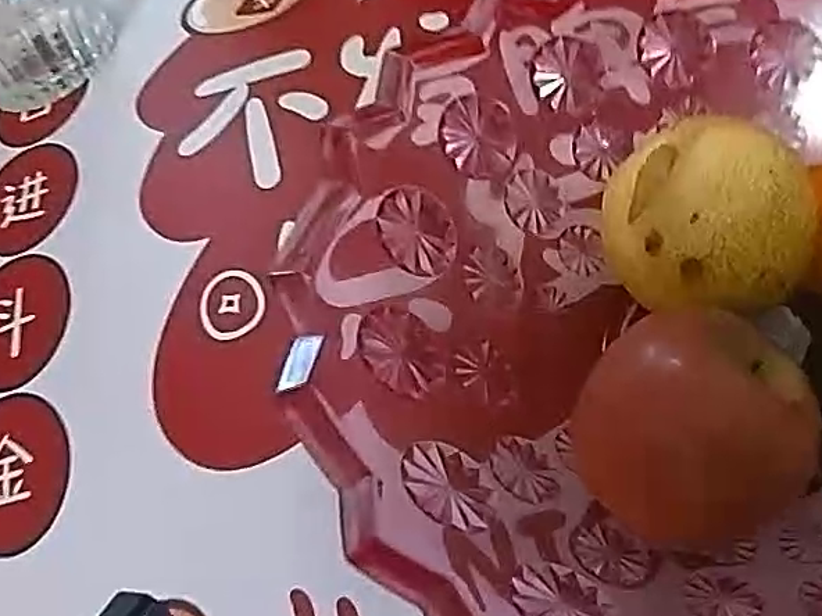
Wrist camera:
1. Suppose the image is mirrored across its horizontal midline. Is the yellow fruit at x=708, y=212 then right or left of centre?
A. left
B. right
B
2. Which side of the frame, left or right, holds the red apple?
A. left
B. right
B
